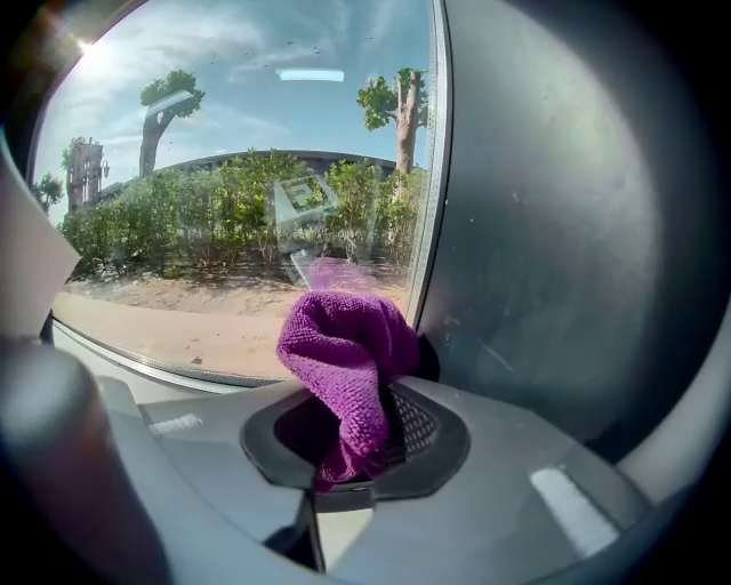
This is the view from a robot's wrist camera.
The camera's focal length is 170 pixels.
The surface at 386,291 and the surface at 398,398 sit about 0.872 metres from each other.
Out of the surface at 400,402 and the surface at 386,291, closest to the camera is the surface at 400,402.
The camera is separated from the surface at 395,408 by 0.077 metres.
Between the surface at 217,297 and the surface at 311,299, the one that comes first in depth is the surface at 311,299.
